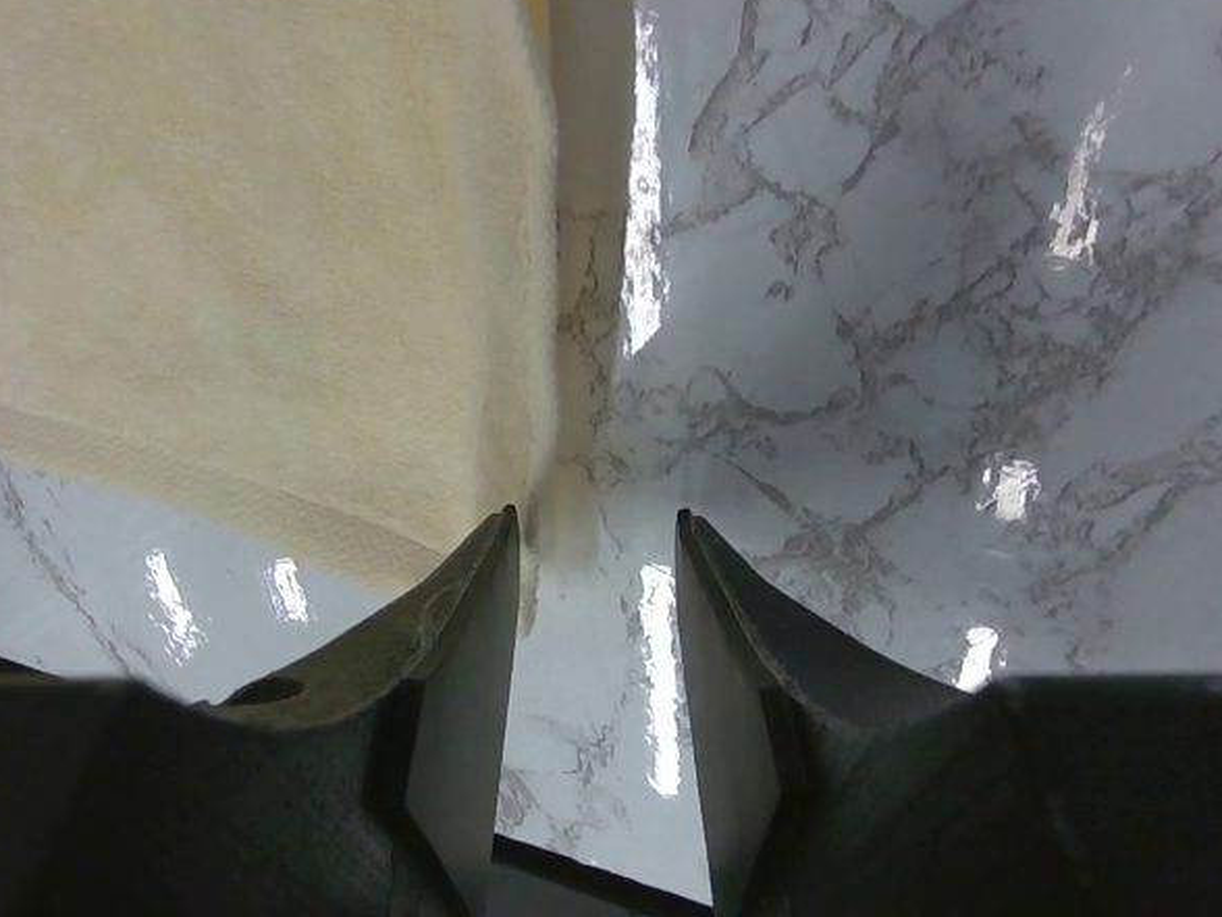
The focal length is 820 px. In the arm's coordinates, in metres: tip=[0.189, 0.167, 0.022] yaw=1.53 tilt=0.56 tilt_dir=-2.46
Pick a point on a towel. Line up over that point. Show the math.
Towel: pixel (250, 267)
Where the gripper would land: (623, 495)
Gap right in the picture: about -0.078 m
Gap up in the picture: about 0.041 m
Picture right, in the arm's axes = (cos(yaw), sin(yaw)) = (cos(1.53), sin(1.53)) = (0.041, 0.999)
Picture up, in the arm's axes = (-sin(yaw), cos(yaw)) = (-0.999, 0.041)
Move = gap right * picture right + gap up * picture up = -0.078 * (0.041, 0.999) + 0.041 * (-0.999, 0.041) = (-0.044, -0.076) m
New position = tip + move = (0.189, 0.167) + (-0.044, -0.076) = (0.145, 0.091) m
Length of the move = sqrt((-0.044)^2 + (-0.076)^2) = 0.088 m
Lined up before the move (within 0.02 m)? 0.088 >= 0.02, so no
